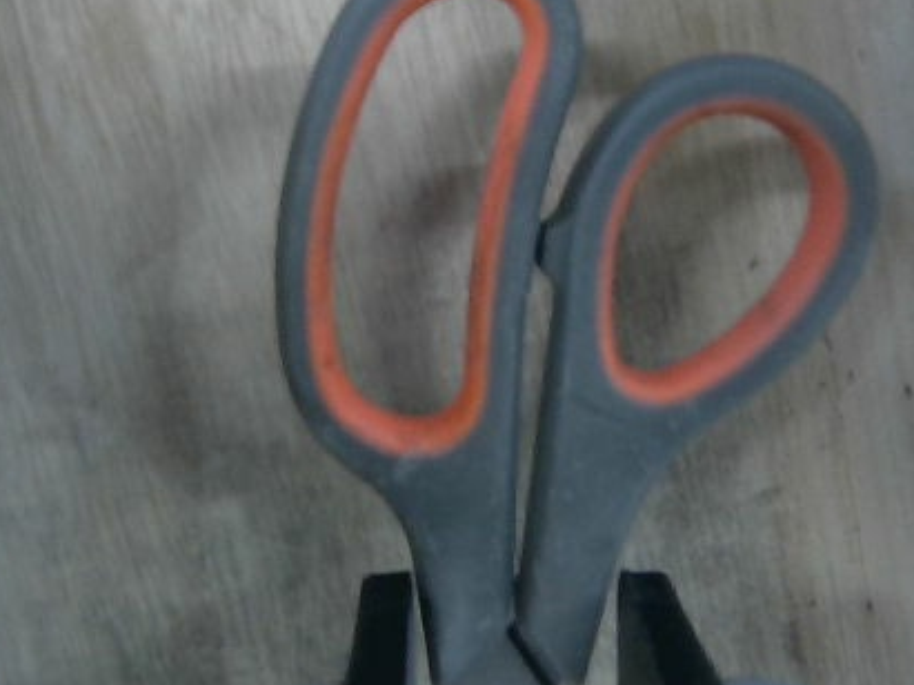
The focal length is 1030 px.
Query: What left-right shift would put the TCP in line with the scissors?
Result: 0.2 centimetres to the left
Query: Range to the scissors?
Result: 14.2 centimetres
